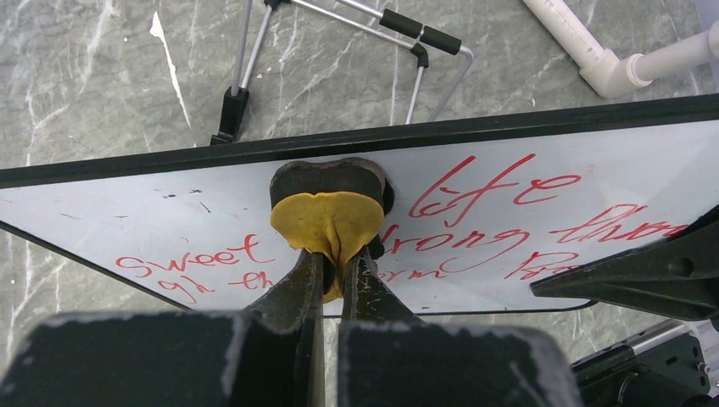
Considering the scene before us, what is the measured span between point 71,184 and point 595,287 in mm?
249

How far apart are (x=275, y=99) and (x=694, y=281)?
31.0cm

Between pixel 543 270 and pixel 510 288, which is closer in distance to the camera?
pixel 543 270

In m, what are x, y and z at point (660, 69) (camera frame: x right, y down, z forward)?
(0.282, -0.128, 0.338)

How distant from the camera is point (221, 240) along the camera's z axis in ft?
0.552

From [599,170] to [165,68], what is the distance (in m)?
0.324

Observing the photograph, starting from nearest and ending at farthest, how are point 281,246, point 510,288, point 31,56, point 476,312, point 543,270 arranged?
point 281,246, point 543,270, point 510,288, point 476,312, point 31,56

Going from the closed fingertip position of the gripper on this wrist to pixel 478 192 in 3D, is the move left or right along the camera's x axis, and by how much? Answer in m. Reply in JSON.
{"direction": "right", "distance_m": 0.053}

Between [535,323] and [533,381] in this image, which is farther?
[535,323]

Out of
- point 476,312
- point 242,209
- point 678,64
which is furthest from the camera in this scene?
point 678,64

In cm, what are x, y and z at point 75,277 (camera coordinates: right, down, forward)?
(-22.6, 5.7, 28.9)

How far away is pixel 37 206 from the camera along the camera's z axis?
0.472 feet

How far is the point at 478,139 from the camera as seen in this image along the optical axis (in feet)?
0.391

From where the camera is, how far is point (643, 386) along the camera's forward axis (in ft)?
1.215

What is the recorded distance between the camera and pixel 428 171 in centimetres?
13.3

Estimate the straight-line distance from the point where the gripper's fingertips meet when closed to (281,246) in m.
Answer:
0.039

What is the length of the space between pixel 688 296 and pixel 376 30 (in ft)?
1.016

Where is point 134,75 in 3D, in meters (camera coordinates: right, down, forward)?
(-0.187, -0.108, 0.303)

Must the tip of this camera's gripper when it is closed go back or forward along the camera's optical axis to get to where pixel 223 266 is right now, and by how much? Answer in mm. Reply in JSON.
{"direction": "forward", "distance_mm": 41}

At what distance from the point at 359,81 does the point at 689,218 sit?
26.8cm

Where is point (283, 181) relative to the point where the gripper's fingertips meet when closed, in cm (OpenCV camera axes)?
(-1.9, -2.5, -2.6)

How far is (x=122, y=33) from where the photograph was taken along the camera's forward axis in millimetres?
302

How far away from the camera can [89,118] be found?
0.294 m

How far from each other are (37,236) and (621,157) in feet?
0.786

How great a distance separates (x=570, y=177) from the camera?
13.5cm

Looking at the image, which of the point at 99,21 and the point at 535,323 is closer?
the point at 99,21

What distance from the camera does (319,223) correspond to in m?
0.123
